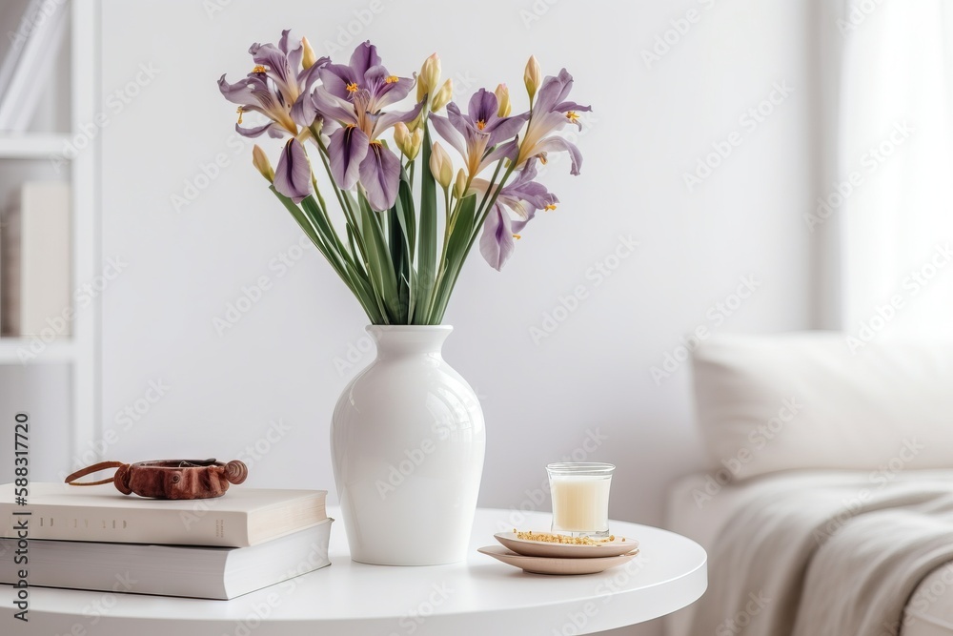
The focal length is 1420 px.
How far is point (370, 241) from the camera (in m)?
1.409
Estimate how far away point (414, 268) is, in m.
1.440
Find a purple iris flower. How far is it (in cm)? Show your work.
Position in the image: (363, 124)
Endpoints: (355, 50), (375, 208)
Apparent size = sqrt((375 - 355)^2 + (208 - 50)^2) = 159 px
Actual size ≈ 14.9 cm
Distance = focal length * actual size / apparent size = 1420 * 14.9 / 159 = 133.1 cm
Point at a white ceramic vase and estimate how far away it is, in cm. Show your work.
Position in the image: (409, 453)
Endpoints: (407, 564), (409, 325)
Apparent size = sqrt((409 - 407)^2 + (564 - 325)^2) = 239 px
Actual size ≈ 23.3 cm
Distance = focal length * actual size / apparent size = 1420 * 23.3 / 239 = 138.4 cm
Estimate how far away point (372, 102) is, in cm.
133.0
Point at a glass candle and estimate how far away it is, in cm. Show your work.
Position in the image: (580, 498)
Endpoints: (577, 463), (585, 536)
Apparent size = sqrt((585 - 577)^2 + (536 - 463)^2) = 73 px
Actual size ≈ 7.4 cm
Distance = focal length * actual size / apparent size = 1420 * 7.4 / 73 = 143.9 cm
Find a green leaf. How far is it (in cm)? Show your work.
Position in the image: (426, 235)
Endpoints: (424, 322), (428, 126)
Apparent size = sqrt((428 - 424)^2 + (322 - 126)^2) = 196 px
Actual size ≈ 19.7 cm
Distance = focal length * actual size / apparent size = 1420 * 19.7 / 196 = 142.7 cm
